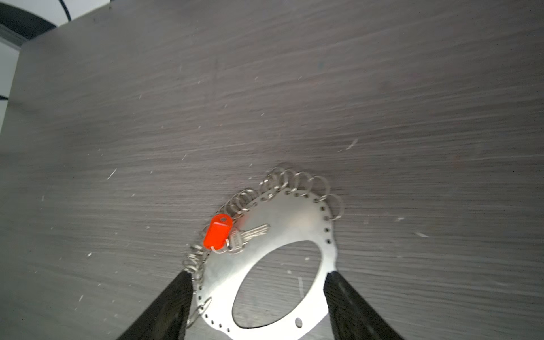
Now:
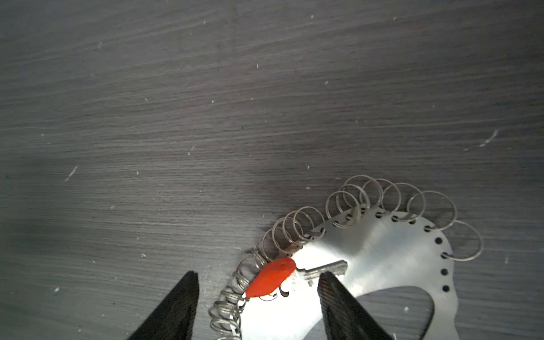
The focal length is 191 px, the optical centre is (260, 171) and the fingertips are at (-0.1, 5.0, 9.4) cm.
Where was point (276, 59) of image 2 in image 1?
[236, 102]
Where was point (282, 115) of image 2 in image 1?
[237, 133]
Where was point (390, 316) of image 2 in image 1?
[296, 265]
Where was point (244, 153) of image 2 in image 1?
[214, 157]
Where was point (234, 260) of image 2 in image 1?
[203, 228]
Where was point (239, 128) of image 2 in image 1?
[213, 142]
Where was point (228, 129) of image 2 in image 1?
[206, 143]
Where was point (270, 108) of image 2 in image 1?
[231, 130]
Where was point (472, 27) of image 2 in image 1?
[340, 82]
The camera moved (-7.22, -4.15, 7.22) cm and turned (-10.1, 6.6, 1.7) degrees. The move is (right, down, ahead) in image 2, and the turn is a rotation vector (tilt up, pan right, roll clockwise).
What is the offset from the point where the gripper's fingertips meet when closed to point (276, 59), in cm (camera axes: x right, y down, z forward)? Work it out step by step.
Same point in image 1: (236, 102)
Lens distortion: small
With the camera's turn undone = (236, 102) rotated by (10.1, -6.6, -1.7) degrees = (207, 60)
Parallax in x = 207 - 276 = -69 px
Pixels from centre = 207 - 260 = -53 px
Depth = (focal length * move right - pixels from centre * move ahead) / parallax = (191 * (-7.22) - (-53) * 7.22) / (-69) = (-1379.02 - (-382.66)) / (-69) = -996.36 / (-69) = 14.4 cm
Right of the camera: about 1.3 cm
Down from the camera: about -8.0 cm
Offset = (right, down, depth) - fingertips = (1.3, -8.0, 14.4) - (-0.1, 5.0, 9.4) = (1.4, -13.0, 5.0) cm
Is that point where the fingertips would close? no
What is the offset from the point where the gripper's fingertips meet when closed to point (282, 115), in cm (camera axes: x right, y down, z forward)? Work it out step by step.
Same point in image 1: (237, 133)
Lens distortion: small
With the camera's turn undone = (237, 133) rotated by (10.1, -6.6, -1.7) degrees = (211, 96)
Parallax in x = 211 - 282 = -71 px
Pixels from centre = 211 - 260 = -49 px
Depth = (focal length * move right - pixels from centre * move ahead) / parallax = (191 * (-7.22) - (-49) * 7.22) / (-71) = (-1379.02 - (-353.78)) / (-71) = -1025.24 / (-71) = 14.4 cm
Right of the camera: about 1.7 cm
Down from the camera: about -4.1 cm
Offset = (right, down, depth) - fingertips = (1.7, -4.1, 14.4) - (-0.1, 5.0, 9.4) = (1.8, -9.1, 5.0) cm
Is that point where the fingertips would close? no
